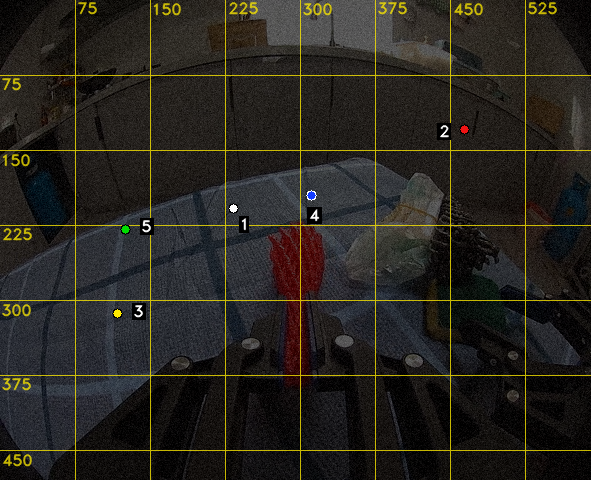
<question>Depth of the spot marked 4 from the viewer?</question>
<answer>26.6 centimeters.</answer>
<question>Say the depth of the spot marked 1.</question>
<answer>24.1 centimeters.</answer>
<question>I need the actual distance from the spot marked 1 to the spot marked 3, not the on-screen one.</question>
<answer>16.0 centimeters.</answer>
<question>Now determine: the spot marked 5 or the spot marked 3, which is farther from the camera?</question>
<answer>The spot marked 5.</answer>
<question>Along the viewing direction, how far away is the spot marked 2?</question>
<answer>85.1 centimeters.</answer>
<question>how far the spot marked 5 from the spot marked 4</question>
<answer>22.8 centimeters.</answer>
